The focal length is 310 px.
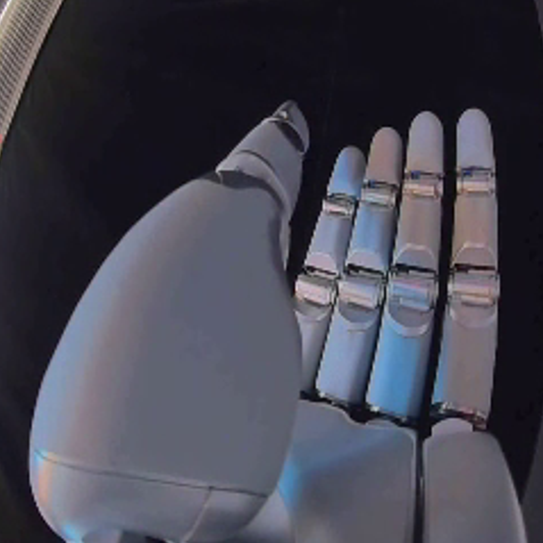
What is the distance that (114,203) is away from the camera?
0.77 m

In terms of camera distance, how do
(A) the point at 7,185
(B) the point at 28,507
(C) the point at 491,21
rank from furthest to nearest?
(A) the point at 7,185
(B) the point at 28,507
(C) the point at 491,21

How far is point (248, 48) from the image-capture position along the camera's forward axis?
715 mm

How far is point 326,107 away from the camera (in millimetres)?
643

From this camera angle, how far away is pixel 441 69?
0.58 meters

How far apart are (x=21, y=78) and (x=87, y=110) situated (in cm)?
61.6

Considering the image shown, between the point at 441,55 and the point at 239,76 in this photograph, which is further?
the point at 239,76

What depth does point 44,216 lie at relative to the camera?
856 millimetres

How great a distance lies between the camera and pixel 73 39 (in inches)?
37.54

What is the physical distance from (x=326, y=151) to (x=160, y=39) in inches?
24.04

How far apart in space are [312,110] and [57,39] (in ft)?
3.91

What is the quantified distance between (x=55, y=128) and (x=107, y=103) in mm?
268

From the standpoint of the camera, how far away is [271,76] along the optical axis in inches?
27.05

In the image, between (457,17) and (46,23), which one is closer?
(457,17)

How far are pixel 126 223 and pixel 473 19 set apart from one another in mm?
986

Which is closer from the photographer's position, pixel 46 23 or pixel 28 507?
pixel 28 507

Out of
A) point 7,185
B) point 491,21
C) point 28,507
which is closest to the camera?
point 491,21

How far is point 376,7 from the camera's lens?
0.64 metres

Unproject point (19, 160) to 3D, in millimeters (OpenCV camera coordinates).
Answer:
(-997, -322, 946)

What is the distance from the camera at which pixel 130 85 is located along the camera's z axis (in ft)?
2.67

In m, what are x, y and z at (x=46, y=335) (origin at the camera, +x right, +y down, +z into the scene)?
(-0.675, 0.176, 0.795)

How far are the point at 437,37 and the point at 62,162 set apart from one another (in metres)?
1.14

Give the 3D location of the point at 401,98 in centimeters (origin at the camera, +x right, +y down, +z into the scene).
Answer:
(28.7, -29.2, 60.2)
